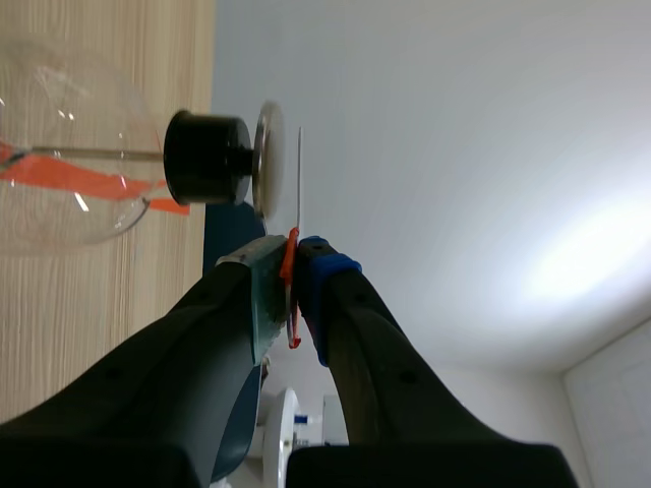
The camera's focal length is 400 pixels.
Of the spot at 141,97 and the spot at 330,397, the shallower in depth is the spot at 141,97.
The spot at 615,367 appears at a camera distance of 2083 mm.
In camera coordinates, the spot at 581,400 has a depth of 2328 mm.
